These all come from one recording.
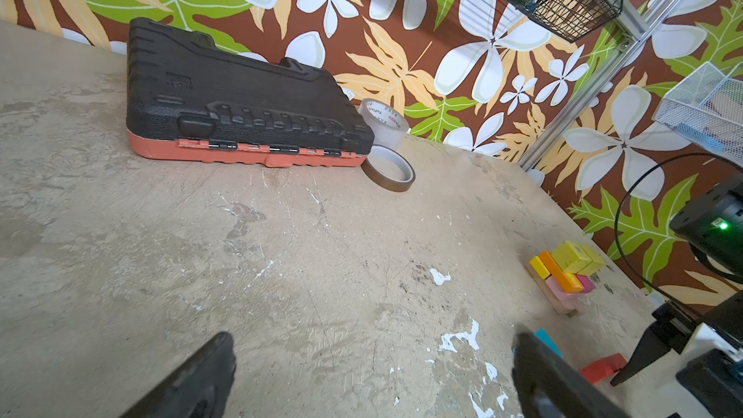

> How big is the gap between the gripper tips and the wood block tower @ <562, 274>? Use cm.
39.5
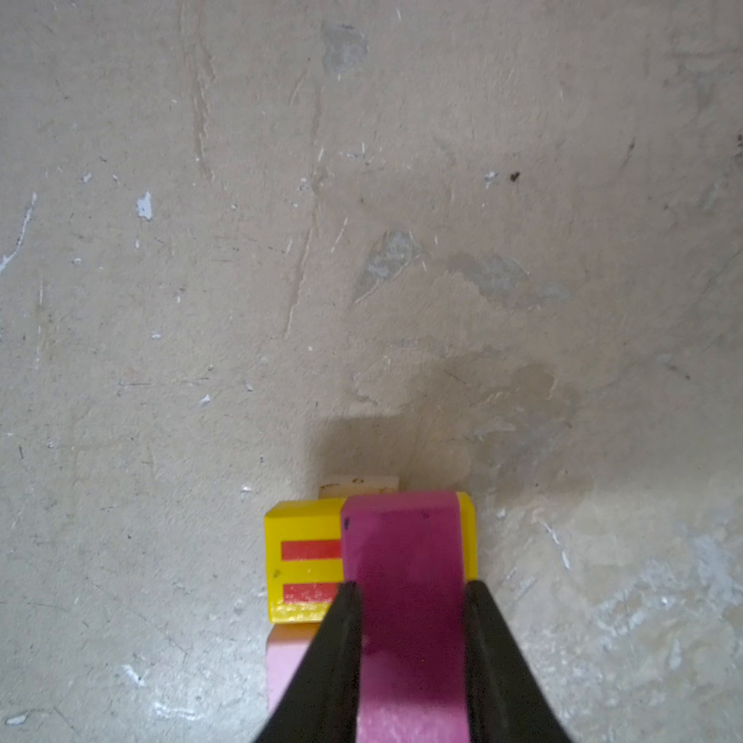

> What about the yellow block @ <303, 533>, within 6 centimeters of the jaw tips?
yes
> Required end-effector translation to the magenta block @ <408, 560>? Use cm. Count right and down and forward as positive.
(0.1, -1.2, 0.2)
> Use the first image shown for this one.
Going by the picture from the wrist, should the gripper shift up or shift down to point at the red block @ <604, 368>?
down
